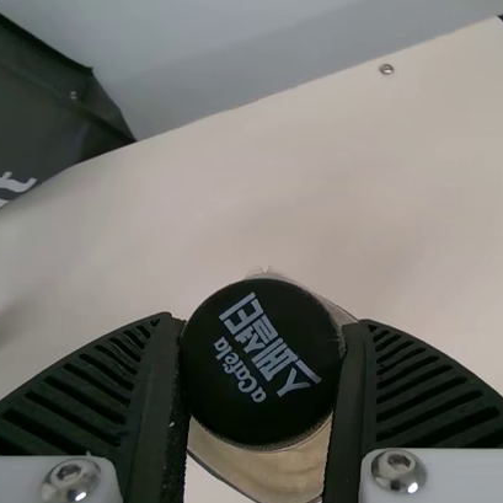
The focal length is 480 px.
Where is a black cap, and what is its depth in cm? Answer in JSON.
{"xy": [261, 344], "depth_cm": 11.0}
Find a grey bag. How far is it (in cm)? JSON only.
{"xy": [4, 113], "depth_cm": 29.9}
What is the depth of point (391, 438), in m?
0.082
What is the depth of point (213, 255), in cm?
37.7
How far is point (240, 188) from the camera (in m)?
0.407
